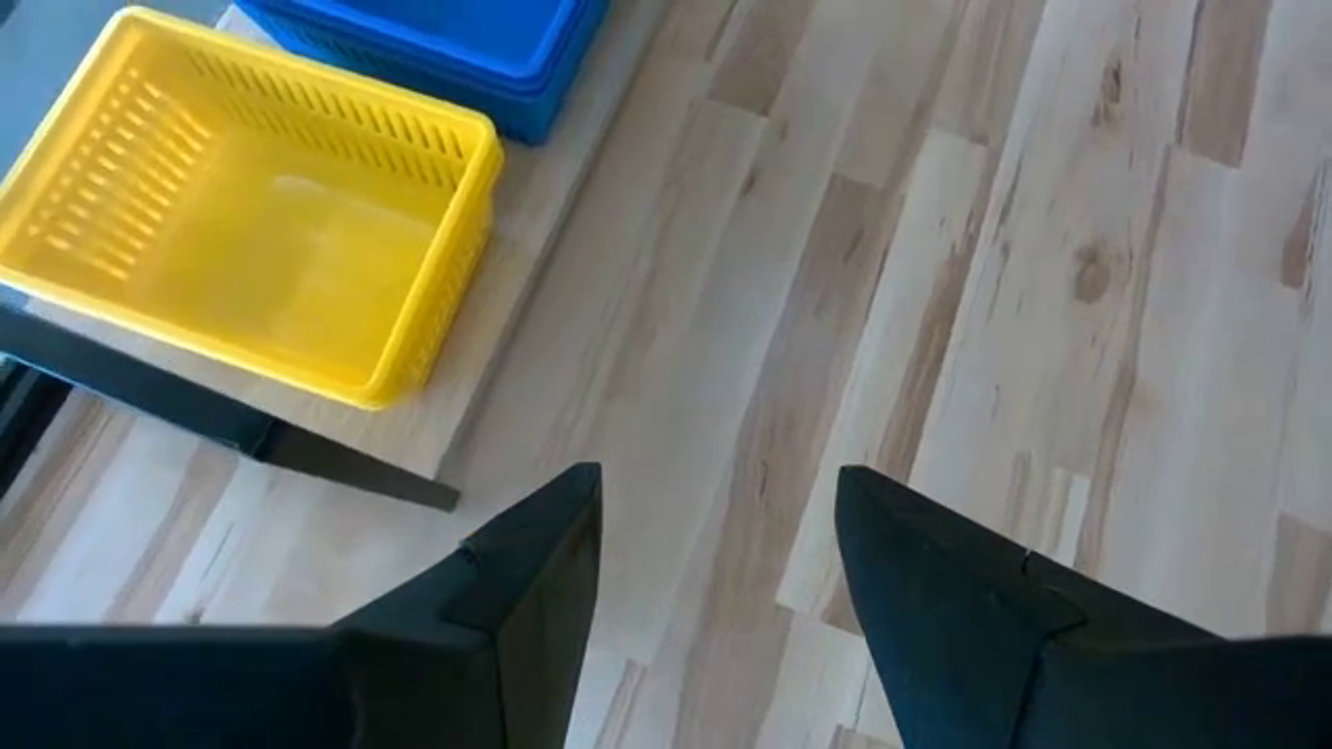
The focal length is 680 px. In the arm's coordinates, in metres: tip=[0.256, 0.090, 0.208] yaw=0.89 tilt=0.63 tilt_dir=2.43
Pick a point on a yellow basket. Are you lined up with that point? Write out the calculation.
Yellow basket: pixel (252, 229)
Spot straight below the gripper: (683, 550)
Error right in the image: about -0.201 m
Error up in the image: about 0.141 m
Image right, in the arm's axes = (cos(yaw), sin(yaw)) = (cos(0.89), sin(0.89)) = (0.629, 0.777)
Image up, in the arm's axes = (-sin(yaw), cos(yaw)) = (-0.777, 0.629)
Move = error right * image right + error up * image up = -0.201 * (0.629, 0.777) + 0.141 * (-0.777, 0.629) = (-0.236, -0.067) m
Target = tip + move = (0.256, 0.090) + (-0.236, -0.067) = (0.020, 0.023) m
Length of the move = sqrt((-0.236)^2 + (-0.067)^2) = 0.245 m
Lined up (within 0.02 m)? 0.245 >= 0.02, so no
